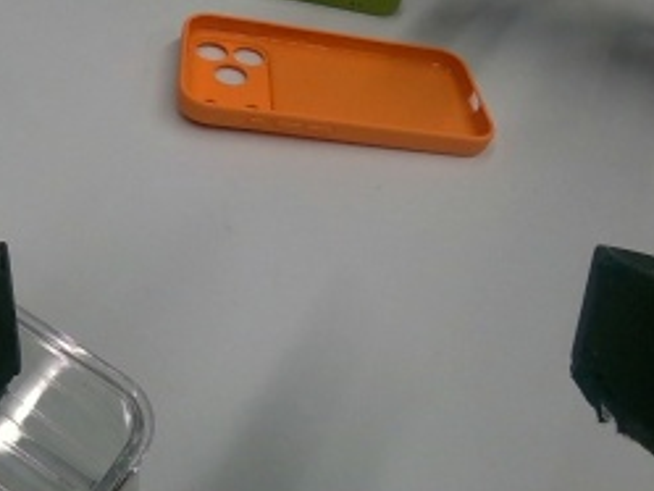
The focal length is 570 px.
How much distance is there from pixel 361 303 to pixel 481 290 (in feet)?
0.17

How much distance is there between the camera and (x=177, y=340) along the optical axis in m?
0.19

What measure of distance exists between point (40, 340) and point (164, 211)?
7.0 centimetres

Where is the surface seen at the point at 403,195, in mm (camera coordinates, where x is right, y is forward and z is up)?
(33, 260, 22)

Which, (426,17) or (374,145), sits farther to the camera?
(426,17)

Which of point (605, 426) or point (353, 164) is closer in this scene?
point (605, 426)

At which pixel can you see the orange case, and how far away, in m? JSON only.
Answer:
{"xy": [332, 80], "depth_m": 0.296}

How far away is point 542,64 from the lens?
1.180 feet

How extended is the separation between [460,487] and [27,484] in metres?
0.13

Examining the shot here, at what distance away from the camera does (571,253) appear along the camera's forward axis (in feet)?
0.87

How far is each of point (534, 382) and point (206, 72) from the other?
0.20 m

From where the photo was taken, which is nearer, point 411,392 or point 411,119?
point 411,392

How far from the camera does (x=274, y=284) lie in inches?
8.37

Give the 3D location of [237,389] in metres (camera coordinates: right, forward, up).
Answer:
(-0.029, 0.185, -0.047)

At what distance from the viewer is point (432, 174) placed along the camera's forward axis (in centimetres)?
27.3

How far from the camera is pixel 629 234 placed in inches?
11.12

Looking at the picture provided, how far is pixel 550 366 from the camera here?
0.23 metres

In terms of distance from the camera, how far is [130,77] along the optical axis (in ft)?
0.86
